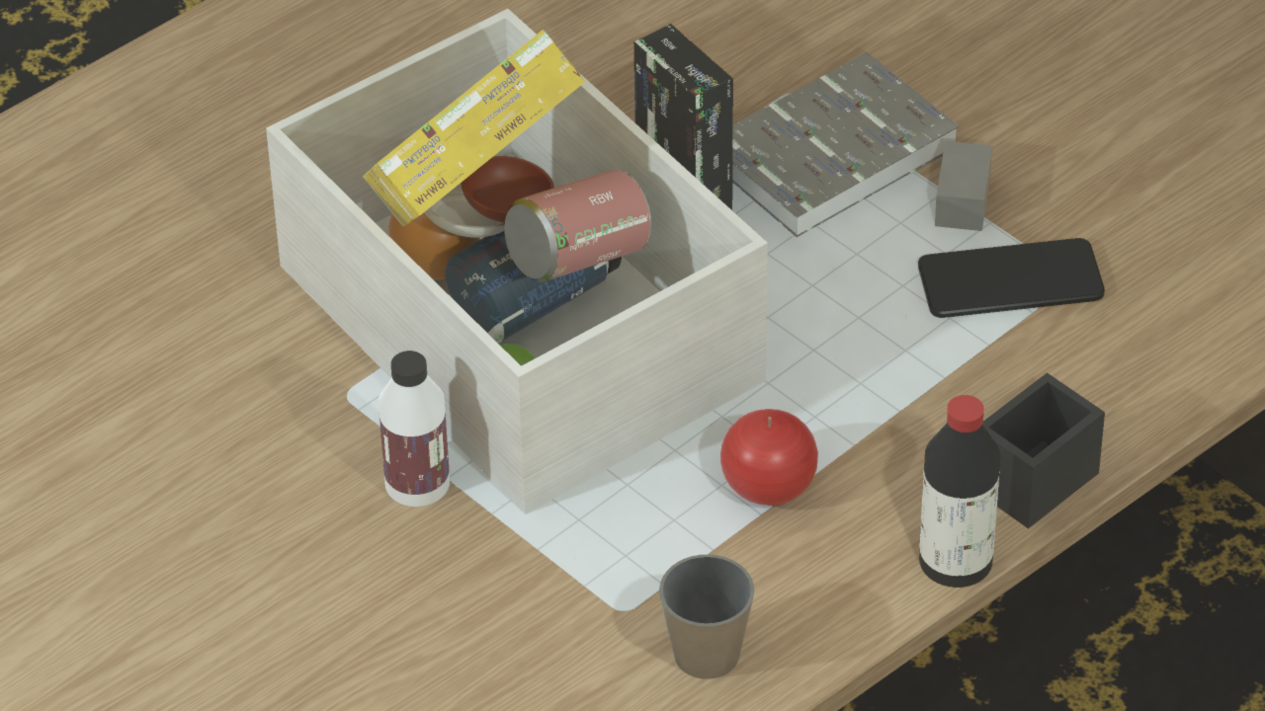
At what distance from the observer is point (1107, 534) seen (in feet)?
15.09

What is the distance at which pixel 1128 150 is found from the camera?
12.746ft

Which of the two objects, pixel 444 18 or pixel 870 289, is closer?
pixel 870 289

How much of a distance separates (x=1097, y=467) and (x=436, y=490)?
0.57 metres

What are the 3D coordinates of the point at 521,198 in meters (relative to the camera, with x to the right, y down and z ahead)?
(-0.095, -0.134, 3.593)

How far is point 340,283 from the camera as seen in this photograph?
369.2 centimetres

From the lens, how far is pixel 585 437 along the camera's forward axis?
356.7 cm

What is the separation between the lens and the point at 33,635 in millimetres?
3493

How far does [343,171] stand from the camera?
375.6 cm

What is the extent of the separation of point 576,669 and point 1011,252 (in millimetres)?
614

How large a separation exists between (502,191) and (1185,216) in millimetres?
630

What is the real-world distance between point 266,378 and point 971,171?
66.8cm

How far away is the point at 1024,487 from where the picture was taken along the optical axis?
139.02 inches

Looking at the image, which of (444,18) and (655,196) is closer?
(655,196)

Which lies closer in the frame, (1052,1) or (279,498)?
(279,498)

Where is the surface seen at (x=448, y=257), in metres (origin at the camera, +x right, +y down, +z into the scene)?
(-0.164, -0.087, 3.723)

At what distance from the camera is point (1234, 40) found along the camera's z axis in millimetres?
3989
